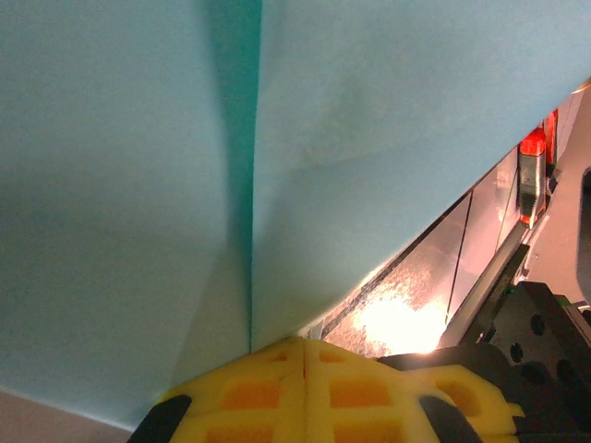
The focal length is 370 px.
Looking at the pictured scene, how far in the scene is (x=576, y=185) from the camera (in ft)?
1.76

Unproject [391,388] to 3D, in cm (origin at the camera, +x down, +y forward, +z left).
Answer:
(3.0, 6.7, -1.8)

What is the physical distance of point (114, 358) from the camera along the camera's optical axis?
0.188ft

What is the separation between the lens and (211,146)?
0.193 ft

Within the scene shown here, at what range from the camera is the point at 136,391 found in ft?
0.20

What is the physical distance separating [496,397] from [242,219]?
3.29 inches

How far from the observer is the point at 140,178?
0.169 ft

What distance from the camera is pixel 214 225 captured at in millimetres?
64

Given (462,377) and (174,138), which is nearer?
(174,138)

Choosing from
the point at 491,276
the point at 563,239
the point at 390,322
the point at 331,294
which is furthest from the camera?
the point at 563,239

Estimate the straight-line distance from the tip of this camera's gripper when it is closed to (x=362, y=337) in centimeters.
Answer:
4.4

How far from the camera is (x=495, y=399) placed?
0.313 ft

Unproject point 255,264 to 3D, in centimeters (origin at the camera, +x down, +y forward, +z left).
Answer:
(0.8, 7.5, 0.8)

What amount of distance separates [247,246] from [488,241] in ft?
0.77

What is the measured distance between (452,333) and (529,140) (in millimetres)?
138

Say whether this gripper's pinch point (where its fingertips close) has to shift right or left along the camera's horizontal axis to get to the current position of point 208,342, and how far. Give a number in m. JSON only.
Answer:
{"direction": "left", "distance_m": 0.018}

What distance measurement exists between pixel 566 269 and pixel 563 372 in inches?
24.27

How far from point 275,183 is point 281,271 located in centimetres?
2.1

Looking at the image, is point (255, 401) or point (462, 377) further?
point (462, 377)

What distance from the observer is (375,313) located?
13.3 cm

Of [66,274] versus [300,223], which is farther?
[300,223]

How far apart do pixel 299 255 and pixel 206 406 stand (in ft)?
0.12

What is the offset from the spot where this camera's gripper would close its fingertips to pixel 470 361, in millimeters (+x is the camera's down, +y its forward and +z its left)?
(6, 13, -50)

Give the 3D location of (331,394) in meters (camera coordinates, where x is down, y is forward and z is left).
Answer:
(0.031, 0.066, -0.007)

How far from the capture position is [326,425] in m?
0.06

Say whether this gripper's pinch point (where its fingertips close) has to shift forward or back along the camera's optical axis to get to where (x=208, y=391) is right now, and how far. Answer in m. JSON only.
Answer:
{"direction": "back", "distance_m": 0.028}

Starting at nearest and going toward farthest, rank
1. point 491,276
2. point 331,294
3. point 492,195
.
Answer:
point 331,294
point 492,195
point 491,276
